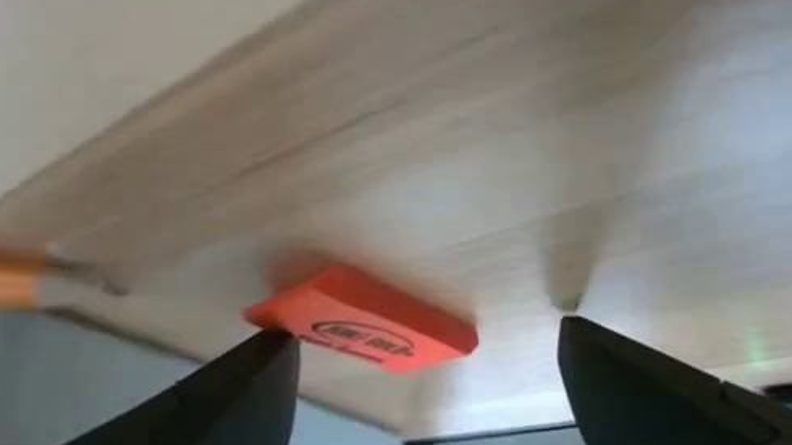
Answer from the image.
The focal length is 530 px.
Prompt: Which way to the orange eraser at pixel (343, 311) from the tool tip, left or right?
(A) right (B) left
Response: B

